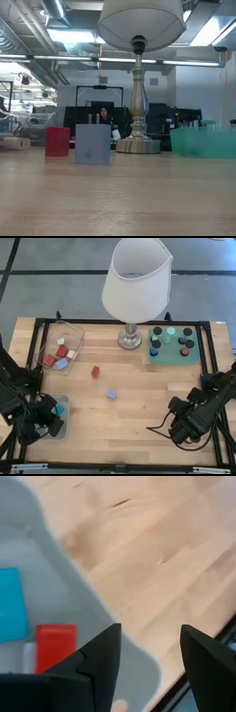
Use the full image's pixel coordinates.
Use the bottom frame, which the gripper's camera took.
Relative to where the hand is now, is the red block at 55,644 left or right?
left
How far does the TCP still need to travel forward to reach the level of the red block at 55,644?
0.063 m
